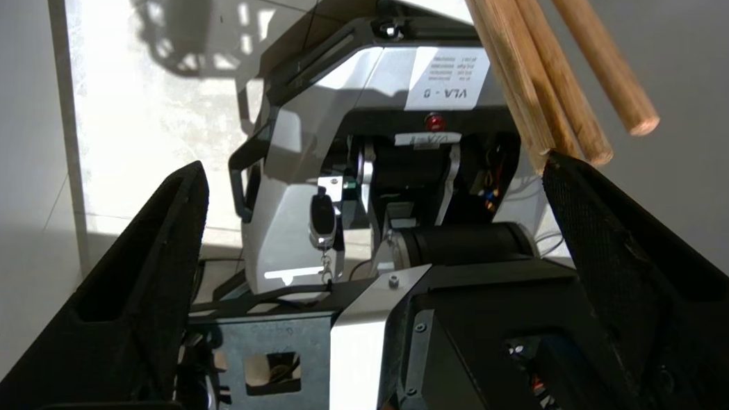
Compared with the spot at pixel (x=60, y=111), is the spot at pixel (x=317, y=331) farther from the camera?
1: Yes
2: No
2
Compared with the spot at pixel (x=289, y=280), is the spot at pixel (x=373, y=29) farther from the camera?
1: No
2: Yes
1
Compared with the spot at pixel (x=472, y=370), is the spot at pixel (x=23, y=247) farther from the camera?
1: Yes
2: No
1
Measure the spot at pixel (x=23, y=247) to the spot at pixel (x=60, y=111), straight line.
1: 236 millimeters
2: 111 millimeters
1
What is the distance between the camera and the spot at pixel (x=427, y=74)?
1: 1144 millimeters
2: 572 millimeters
3: 143 millimeters
4: 286 millimeters
2
